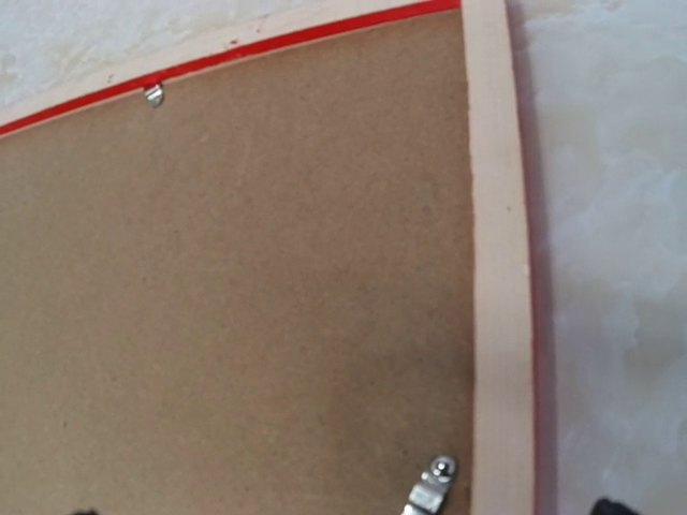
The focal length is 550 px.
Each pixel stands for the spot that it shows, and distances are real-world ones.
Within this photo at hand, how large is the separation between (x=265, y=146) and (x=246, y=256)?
0.047 meters

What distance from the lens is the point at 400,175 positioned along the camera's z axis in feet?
0.601

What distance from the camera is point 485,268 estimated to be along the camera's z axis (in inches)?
6.06

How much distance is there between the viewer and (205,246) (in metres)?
0.204

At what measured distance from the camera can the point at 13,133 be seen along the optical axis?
0.979ft

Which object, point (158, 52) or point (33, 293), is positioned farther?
point (158, 52)

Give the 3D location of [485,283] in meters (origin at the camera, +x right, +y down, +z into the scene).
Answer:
(0.042, 0.007, 0.152)

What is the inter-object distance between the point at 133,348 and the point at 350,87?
13.0 cm

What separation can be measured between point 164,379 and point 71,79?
0.720 feet

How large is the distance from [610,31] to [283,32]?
134 mm

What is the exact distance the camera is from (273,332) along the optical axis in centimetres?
17.8

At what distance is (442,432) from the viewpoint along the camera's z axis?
0.478 feet

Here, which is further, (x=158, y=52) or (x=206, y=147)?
(x=158, y=52)

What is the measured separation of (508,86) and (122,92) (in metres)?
0.191

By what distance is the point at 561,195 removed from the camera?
166 mm

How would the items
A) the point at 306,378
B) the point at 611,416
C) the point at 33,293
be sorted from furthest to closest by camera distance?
the point at 33,293
the point at 306,378
the point at 611,416

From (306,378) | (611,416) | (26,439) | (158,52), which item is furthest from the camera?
(158,52)

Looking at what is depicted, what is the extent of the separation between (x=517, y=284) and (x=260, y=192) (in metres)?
0.102

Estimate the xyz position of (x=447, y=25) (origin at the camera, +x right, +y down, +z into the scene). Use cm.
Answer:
(4.3, -9.1, 20.2)

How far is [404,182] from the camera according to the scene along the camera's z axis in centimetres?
18.1

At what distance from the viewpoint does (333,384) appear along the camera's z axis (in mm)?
163

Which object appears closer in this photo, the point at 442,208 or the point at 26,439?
the point at 442,208

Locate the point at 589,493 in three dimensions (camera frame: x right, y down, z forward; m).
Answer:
(0.067, 0.063, 0.132)
